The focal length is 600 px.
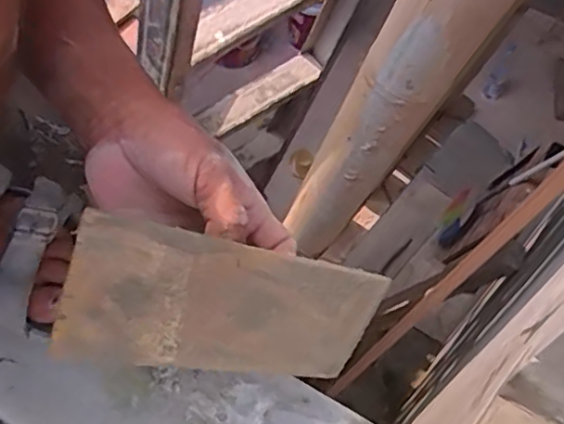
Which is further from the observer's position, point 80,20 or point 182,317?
point 80,20

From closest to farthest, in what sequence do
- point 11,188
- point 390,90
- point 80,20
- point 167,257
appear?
1. point 167,257
2. point 80,20
3. point 11,188
4. point 390,90

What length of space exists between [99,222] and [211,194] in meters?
0.063

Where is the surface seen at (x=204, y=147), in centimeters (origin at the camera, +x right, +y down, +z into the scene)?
(-4.0, -3.3, 31.1)

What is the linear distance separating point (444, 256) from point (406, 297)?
0.896m

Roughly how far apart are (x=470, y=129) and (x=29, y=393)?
7.697 feet

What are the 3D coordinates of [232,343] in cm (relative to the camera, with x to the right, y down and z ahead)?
(-2.7, 7.1, 32.2)

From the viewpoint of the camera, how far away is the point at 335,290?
1.043ft

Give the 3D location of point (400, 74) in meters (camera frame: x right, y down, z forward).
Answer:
(0.110, -0.128, 0.557)

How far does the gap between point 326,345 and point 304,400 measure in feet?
0.399

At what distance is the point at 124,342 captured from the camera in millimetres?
303

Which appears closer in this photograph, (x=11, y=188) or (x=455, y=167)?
(x=11, y=188)

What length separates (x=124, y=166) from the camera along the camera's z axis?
0.324m

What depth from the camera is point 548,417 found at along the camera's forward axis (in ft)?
1.389

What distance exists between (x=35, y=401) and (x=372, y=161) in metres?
0.428

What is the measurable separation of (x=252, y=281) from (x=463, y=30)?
1.092ft

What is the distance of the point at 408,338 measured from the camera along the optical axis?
7.015 ft

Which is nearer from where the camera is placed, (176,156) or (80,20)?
(176,156)

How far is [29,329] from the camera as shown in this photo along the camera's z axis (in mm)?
446

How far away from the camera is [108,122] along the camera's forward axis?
12.70 inches

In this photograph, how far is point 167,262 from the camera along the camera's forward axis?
28.4 cm

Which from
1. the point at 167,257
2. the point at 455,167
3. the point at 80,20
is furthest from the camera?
the point at 455,167

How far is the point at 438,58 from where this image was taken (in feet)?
1.755
